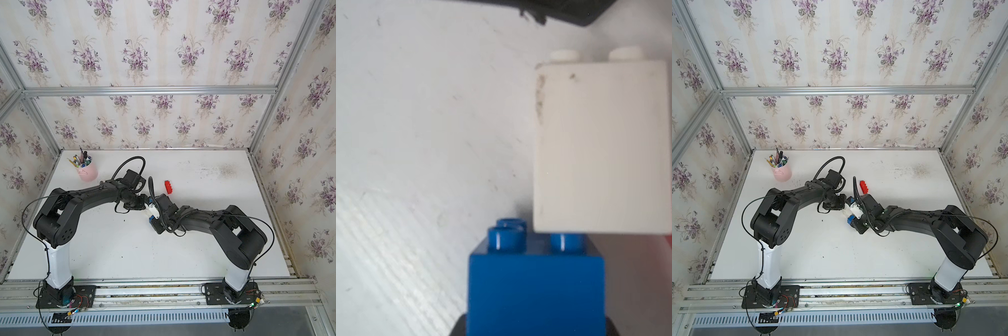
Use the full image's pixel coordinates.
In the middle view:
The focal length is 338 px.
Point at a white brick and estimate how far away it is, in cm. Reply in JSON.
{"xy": [603, 144], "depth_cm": 8.6}
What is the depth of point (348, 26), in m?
0.122
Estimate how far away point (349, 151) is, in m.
0.118
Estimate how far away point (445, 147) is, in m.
0.114
